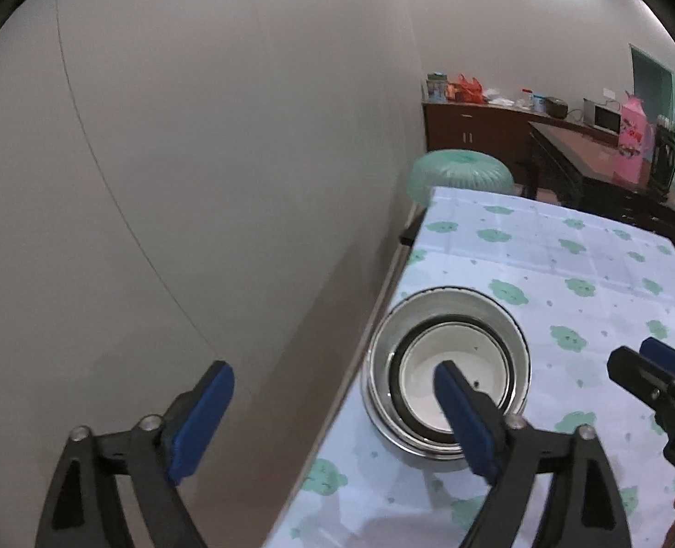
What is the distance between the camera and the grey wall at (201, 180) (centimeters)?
36.0 centimeters.

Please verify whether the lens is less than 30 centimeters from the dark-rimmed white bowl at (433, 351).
Yes.

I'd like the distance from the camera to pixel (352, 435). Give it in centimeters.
26.9 centimeters.

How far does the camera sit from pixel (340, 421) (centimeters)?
28.4 centimeters.

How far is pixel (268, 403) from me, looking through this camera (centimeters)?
57.9 centimeters.

